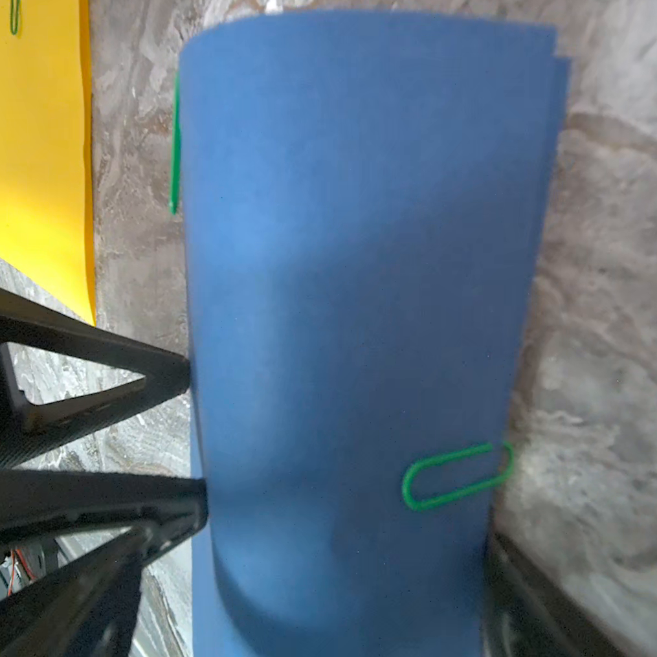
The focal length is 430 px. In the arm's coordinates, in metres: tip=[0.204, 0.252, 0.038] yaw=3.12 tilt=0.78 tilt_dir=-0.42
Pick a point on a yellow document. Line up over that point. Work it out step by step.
Yellow document: at (26, 134)
Spot straight below the gripper: (316, 563)
Offset right in the picture ≈ -0.238 m
Offset up in the picture ≈ 0.114 m
Picture right, in the arm's axes = (cos(yaw), sin(yaw)) = (cos(3.12), sin(3.12)) = (-1.000, 0.022)
Picture up, in the arm's axes = (-sin(yaw), cos(yaw)) = (-0.022, -1.000)
Move = offset right · picture right + offset up · picture up = -0.238 · (-1.000, 0.022) + 0.114 · (-0.022, -1.000) = (0.235, -0.119) m
Goal = tip + move = (0.204, 0.252) + (0.235, -0.119) = (0.439, 0.133) m
Distance to move = √(0.235² + (-0.119)²) = 0.263 m
Lined up to begin with (within 0.02 m)? 0.263 ≥ 0.02, so no
